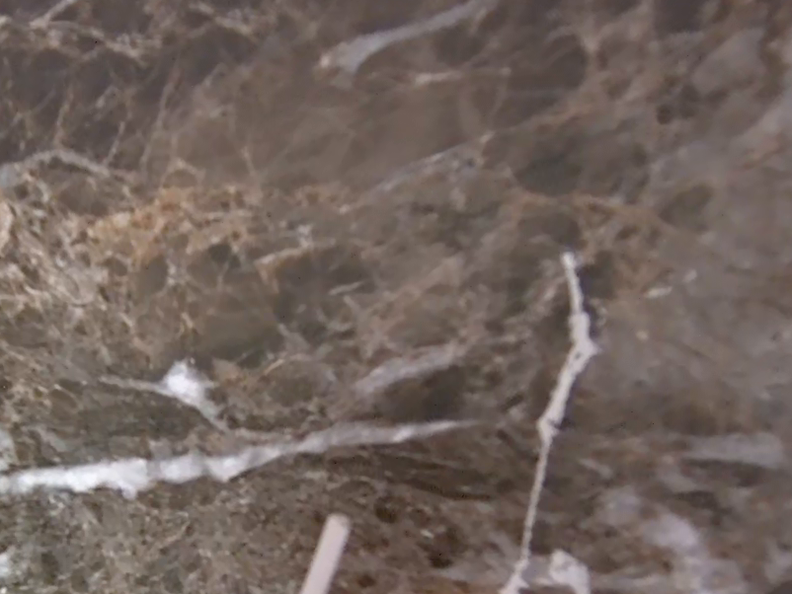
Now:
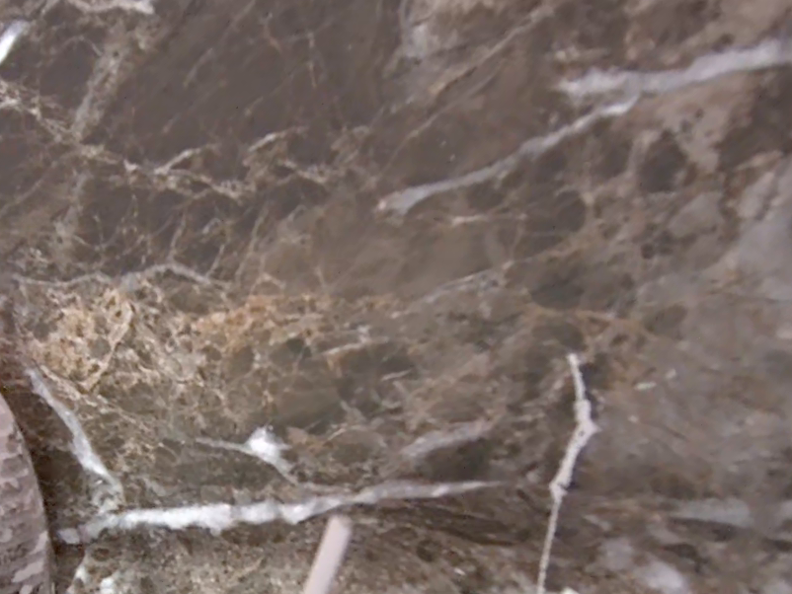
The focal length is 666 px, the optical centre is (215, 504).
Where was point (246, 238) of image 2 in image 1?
[152, 112]
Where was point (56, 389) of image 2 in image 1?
out of view
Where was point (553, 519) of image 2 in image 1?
[541, 465]
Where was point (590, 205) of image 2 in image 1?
[592, 53]
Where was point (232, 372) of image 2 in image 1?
[141, 291]
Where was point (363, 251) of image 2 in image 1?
[302, 124]
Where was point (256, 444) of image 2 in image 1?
[174, 382]
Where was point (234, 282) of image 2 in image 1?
[139, 172]
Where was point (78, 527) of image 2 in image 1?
out of view
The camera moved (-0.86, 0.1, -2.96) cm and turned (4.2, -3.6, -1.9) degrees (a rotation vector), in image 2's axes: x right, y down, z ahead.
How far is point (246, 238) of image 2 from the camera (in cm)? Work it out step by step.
In image 1: (152, 112)
Lens distortion: small, but non-square pixels can throw off triangulation
Estimated depth ~ 15.0 cm
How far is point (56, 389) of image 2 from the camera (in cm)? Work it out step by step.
In image 1: out of view, so can't triangulate
Estimated depth ~ 16.8 cm
